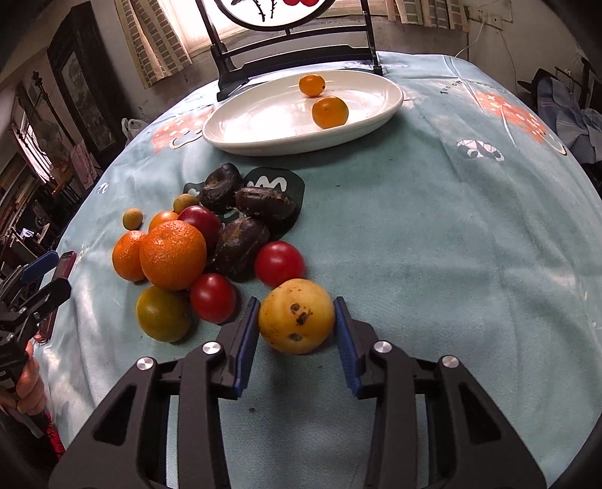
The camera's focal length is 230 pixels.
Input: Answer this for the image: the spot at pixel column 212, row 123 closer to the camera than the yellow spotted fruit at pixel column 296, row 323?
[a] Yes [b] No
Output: b
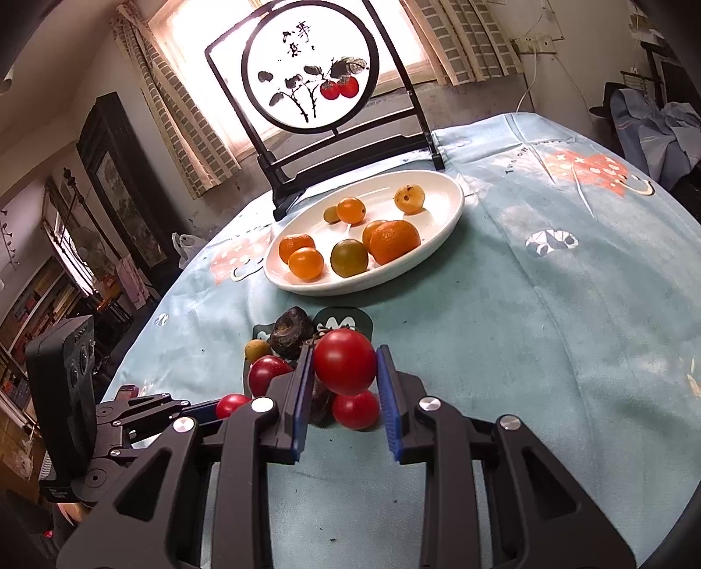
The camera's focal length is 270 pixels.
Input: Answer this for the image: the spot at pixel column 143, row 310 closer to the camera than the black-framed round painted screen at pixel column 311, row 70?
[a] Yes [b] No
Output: b
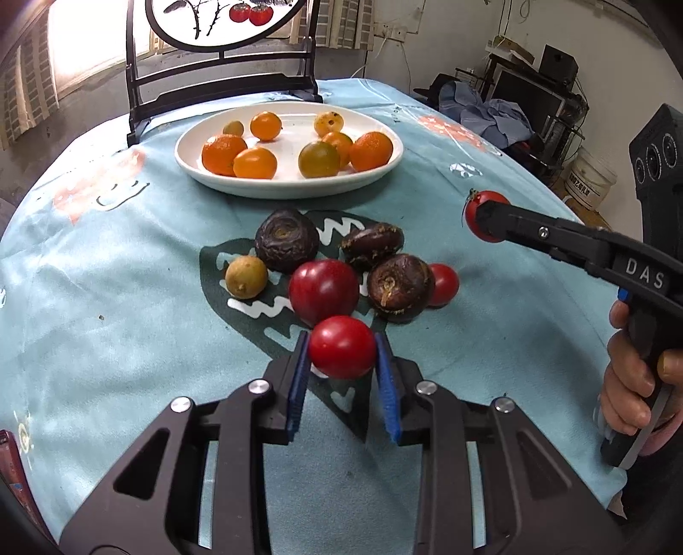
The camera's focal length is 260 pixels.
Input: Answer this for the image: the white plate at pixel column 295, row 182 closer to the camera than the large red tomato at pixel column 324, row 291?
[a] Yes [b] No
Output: b
